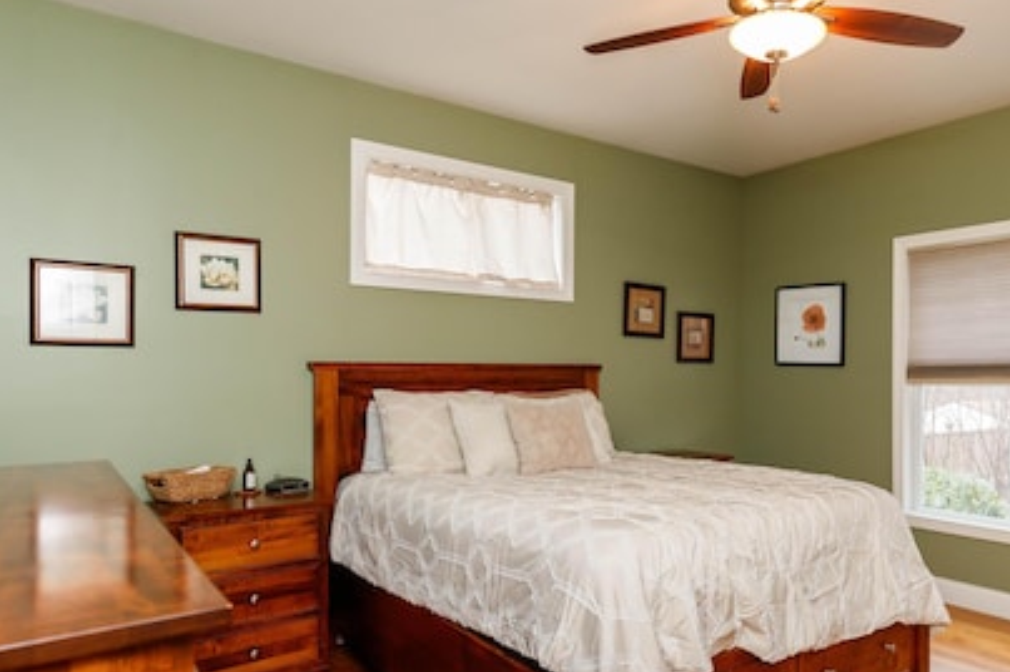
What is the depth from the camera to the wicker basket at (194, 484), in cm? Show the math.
Edges: (145, 488), (235, 479)
Physical size across the view ≈ 34.9 cm
Size in the image = √((235 - 145)² + (488 - 479)²) = 90 px
Focal length ≈ 730 px
Depth = focal length × physical size / size in the image = 730 × 34.9 / 90 = 283.1 cm
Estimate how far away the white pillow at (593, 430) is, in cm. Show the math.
Edges: (579, 391), (611, 462)
Physical size across the view ≈ 40.8 cm
Size in the image = √((611 - 579)² + (462 - 391)²) = 78 px
Depth = focal length × physical size / size in the image = 730 × 40.8 / 78 = 381.8 cm
